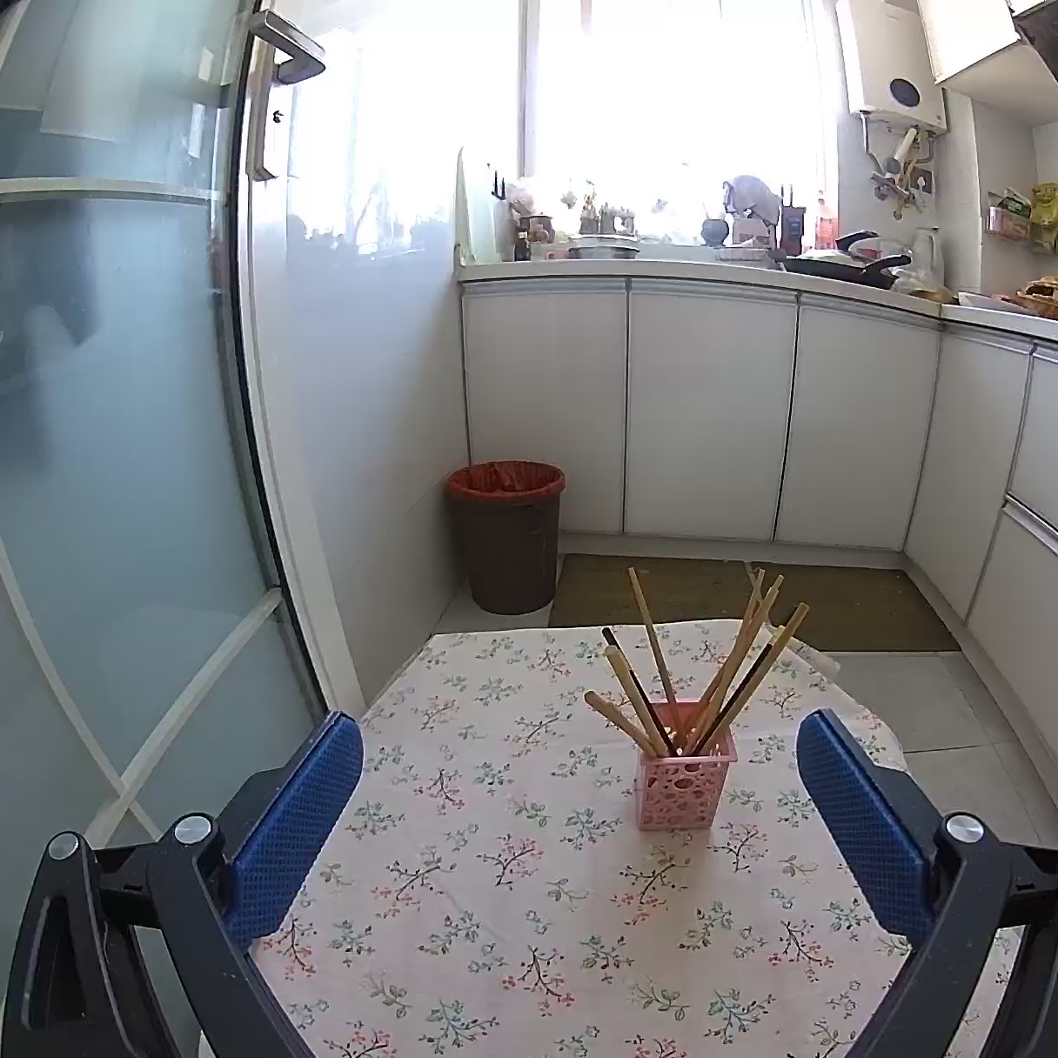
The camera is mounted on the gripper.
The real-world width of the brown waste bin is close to 235 mm.
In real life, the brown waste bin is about 369 mm long.
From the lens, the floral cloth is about 327 mm away.
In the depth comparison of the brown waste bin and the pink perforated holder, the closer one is the pink perforated holder.
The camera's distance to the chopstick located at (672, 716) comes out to 457 mm.
